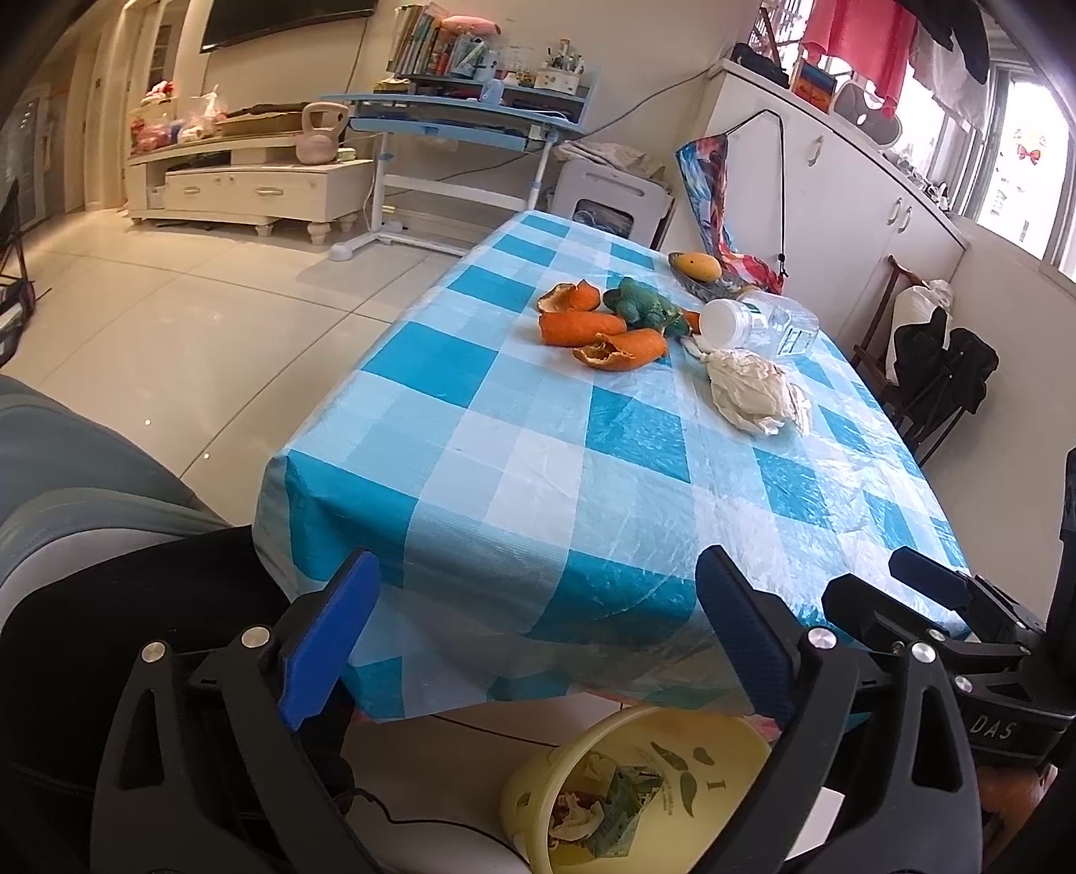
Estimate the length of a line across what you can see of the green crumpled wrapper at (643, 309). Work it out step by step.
True span: about 6.4 cm
Edges: (613, 287), (681, 337)
Apparent span = sqrt((681 - 613)^2 + (337 - 287)^2) = 84 px
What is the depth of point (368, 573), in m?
0.103
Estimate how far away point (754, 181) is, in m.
0.988
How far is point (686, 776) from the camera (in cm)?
30.4
